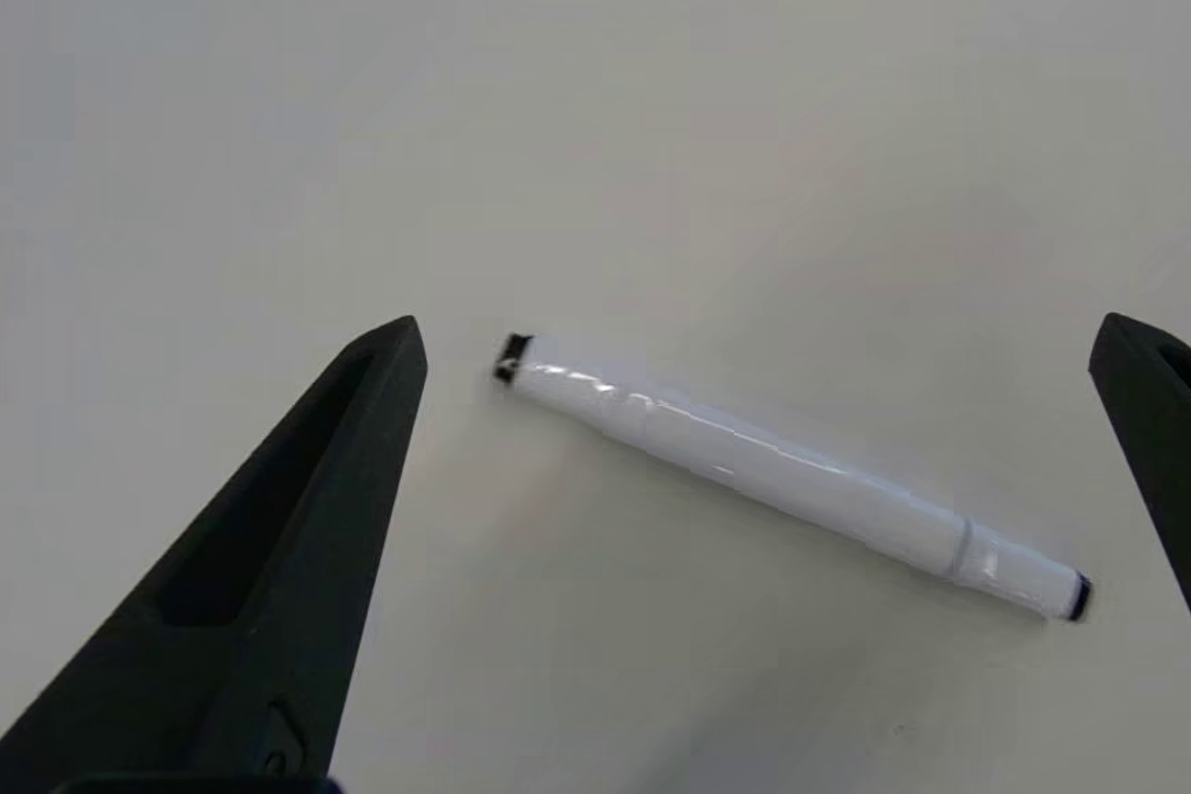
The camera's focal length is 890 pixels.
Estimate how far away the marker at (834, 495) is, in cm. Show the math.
True span ~ 15.4 cm
Edges: (502, 352), (1085, 604)
Span in the image = sqrt((1085 - 502)**2 + (604 - 352)**2) = 635 px
Distance from the camera = focal length * true span / span in the image = 890 * 15.4 / 635 = 21.6 cm
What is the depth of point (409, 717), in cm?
20.5
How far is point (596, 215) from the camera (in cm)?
21.4
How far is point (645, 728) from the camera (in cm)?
21.0
